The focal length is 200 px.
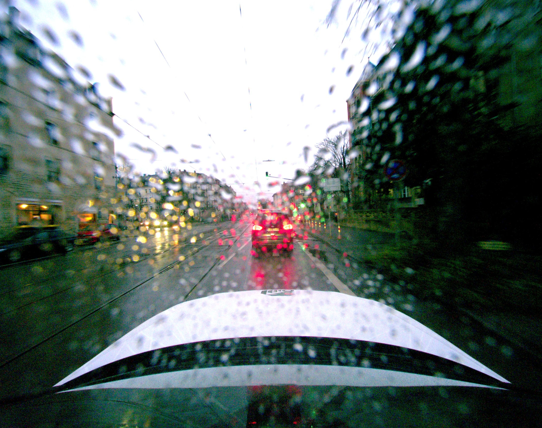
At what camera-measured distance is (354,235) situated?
37.3 ft

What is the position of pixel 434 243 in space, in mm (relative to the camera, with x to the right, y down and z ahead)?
(3686, 698, 4672)

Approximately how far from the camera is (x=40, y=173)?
1741 cm

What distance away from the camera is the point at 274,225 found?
26.9ft

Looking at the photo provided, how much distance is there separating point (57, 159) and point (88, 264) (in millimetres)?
19290

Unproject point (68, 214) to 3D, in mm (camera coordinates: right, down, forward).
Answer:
(-20042, 210, 19676)

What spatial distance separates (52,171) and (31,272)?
717 inches

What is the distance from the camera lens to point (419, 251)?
4.80 metres

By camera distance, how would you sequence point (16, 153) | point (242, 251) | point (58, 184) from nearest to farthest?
point (242, 251) < point (16, 153) < point (58, 184)

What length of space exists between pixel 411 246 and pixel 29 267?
13069mm

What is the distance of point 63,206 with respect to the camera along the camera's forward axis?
1927 cm

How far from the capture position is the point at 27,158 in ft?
54.0

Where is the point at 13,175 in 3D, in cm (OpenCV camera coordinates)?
(-1987, -281, 1542)

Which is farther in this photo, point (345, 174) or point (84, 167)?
point (345, 174)

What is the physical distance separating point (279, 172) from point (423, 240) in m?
19.8

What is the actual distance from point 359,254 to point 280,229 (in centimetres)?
304

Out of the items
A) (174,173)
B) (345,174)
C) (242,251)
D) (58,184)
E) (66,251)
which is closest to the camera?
(242,251)

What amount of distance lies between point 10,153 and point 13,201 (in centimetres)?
361

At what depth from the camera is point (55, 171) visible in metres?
18.8

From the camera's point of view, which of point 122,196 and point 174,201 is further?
point 174,201

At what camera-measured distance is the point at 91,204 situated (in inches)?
856

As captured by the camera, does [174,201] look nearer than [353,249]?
No

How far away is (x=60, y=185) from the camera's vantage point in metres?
19.0
